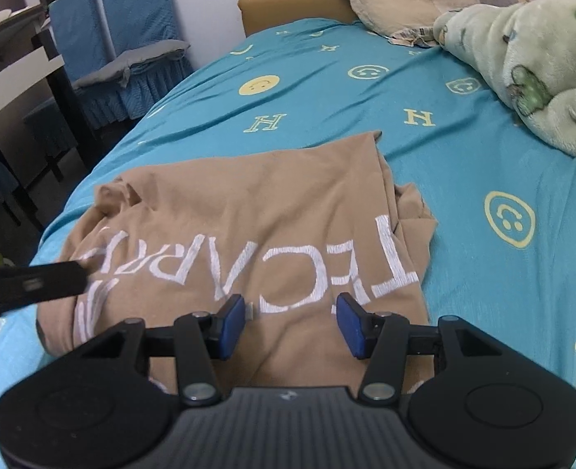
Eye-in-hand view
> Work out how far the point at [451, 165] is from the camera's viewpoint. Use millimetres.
291
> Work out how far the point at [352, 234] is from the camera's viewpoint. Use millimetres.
168
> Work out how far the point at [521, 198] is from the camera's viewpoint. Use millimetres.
251
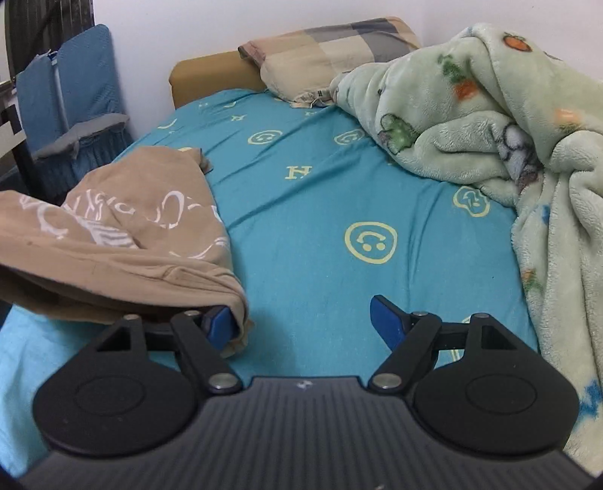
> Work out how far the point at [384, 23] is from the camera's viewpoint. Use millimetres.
852
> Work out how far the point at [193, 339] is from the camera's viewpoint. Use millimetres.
74
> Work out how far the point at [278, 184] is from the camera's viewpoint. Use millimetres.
418
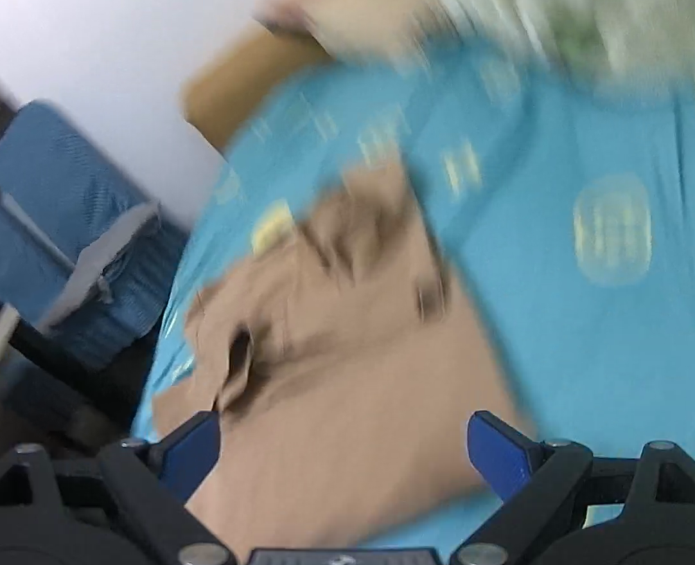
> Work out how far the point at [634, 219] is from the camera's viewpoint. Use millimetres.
305
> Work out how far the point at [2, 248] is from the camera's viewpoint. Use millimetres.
1358
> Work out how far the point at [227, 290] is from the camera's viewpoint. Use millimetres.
459
